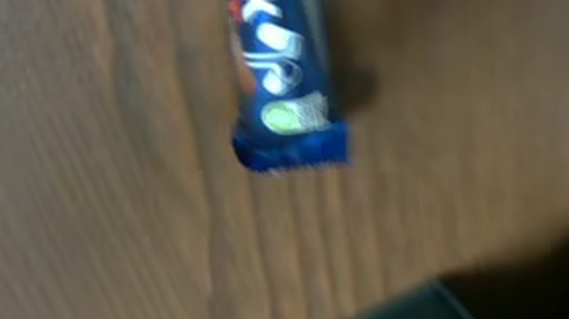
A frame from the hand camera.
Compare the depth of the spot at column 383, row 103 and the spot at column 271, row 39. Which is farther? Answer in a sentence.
Of the spot at column 383, row 103 and the spot at column 271, row 39, the one farther from the camera is the spot at column 383, row 103.
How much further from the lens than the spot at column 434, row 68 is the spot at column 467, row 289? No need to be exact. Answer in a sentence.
The spot at column 467, row 289 is farther from the camera than the spot at column 434, row 68 by 2 inches.
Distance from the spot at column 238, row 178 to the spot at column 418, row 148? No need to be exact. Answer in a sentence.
The distance of the spot at column 418, row 148 from the spot at column 238, row 178 is about 3 inches.
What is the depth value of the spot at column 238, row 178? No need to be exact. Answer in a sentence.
The camera is separated from the spot at column 238, row 178 by 9 inches.
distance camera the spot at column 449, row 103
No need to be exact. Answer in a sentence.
The photo places the spot at column 449, row 103 at a depth of 10 inches.
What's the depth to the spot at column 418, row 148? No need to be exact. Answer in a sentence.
In this image, the depth of the spot at column 418, row 148 is roughly 10 inches.
